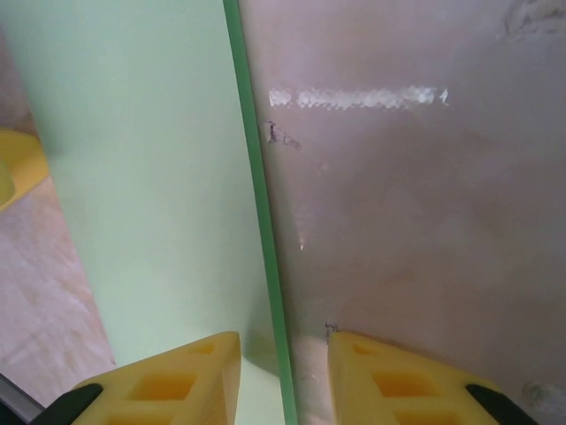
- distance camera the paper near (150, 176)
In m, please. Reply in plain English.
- 0.104 meters, roughly.
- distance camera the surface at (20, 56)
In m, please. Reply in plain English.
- 0.127 meters, roughly.
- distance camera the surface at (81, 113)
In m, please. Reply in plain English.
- 0.113 meters, roughly.
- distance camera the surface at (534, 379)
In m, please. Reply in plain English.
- 0.070 meters, roughly.
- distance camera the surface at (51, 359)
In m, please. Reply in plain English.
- 0.207 meters, roughly.
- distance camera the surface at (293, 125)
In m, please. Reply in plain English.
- 0.080 meters, roughly.
